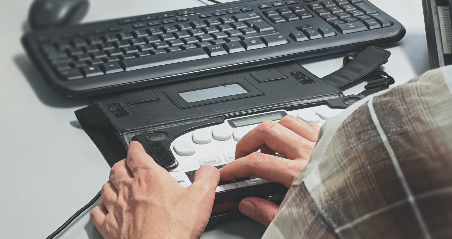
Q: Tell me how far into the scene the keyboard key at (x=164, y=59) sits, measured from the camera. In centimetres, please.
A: The depth is 74.2 cm.
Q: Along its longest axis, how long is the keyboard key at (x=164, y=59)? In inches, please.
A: It comes to about 3.9 in.
